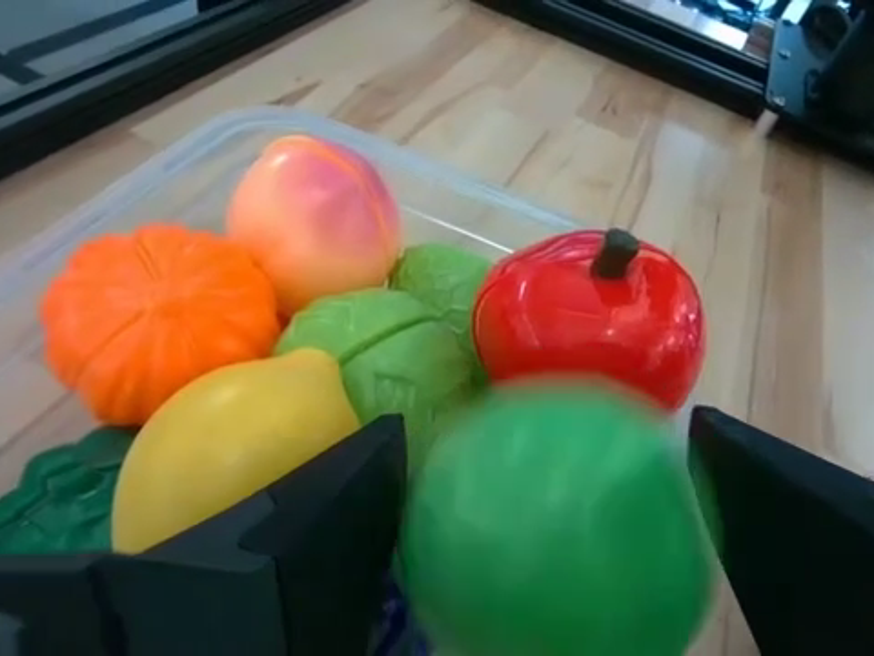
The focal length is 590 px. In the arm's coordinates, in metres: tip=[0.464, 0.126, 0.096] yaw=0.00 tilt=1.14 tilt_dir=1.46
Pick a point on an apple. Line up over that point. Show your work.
Apple: at (590, 327)
Spot straight below the gripper: (544, 436)
Offset right in the picture ≈ 0.011 m
Offset up in the picture ≈ 0.026 m
Picture right, in the arm's axes = (cos(yaw), sin(yaw)) = (cos(0.00), sin(0.00)) = (1.000, 0.000)
Picture up, in the arm's axes = (-sin(yaw), cos(yaw)) = (0.000, 1.000)
Move = offset right × picture right + offset up × picture up = 0.011 × (1.000, 0.000) + 0.026 × (0.000, 1.000) = (0.011, 0.026) m
New position = tip + move = (0.464, 0.126) + (0.011, 0.026) = (0.475, 0.152) m
Length of the move = √(0.011² + 0.026²) = 0.028 m
Lined up before moving (within 0.02 m)? 0.028 ≥ 0.02, so no
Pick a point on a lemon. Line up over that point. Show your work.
Lemon: at (239, 438)
Spot straight below the gripper: (544, 436)
Offset right in the picture ≈ -0.054 m
Offset up in the picture ≈ -0.004 m
Picture right, in the arm's axes = (cos(yaw), sin(yaw)) = (cos(0.00), sin(0.00)) = (1.000, 0.000)
Picture up, in the arm's axes = (-sin(yaw), cos(yaw)) = (0.000, 1.000)
Move = offset right × picture right + offset up × picture up = -0.054 × (1.000, 0.000) + (-0.004) × (0.000, 1.000) = (-0.054, -0.004) m
New position = tip + move = (0.464, 0.126) + (-0.054, -0.004) = (0.410, 0.122) m
Length of the move = √((-0.054)² + (-0.004)²) = 0.054 m
Lined up before moving (within 0.02 m)? 0.054 ≥ 0.02, so no
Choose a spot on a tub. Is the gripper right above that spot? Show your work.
Tub: at (175, 155)
Spot straight below the gripper: (544, 436)
Offset right in the picture ≈ -0.142 m
Offset up in the picture ≈ 0.187 m
Picture right, in the arm's axes = (cos(yaw), sin(yaw)) = (cos(0.00), sin(0.00)) = (1.000, 0.000)
Picture up, in the arm's axes = (-sin(yaw), cos(yaw)) = (0.000, 1.000)
Move = offset right × picture right + offset up × picture up = -0.142 × (1.000, 0.000) + 0.187 × (0.000, 1.000) = (-0.142, 0.187) m
New position = tip + move = (0.464, 0.126) + (-0.142, 0.187) = (0.322, 0.313) m
Length of the move = √((-0.142)² + 0.187²) = 0.235 m
Lined up (within 0.02 m)? 0.235 ≥ 0.02, so no
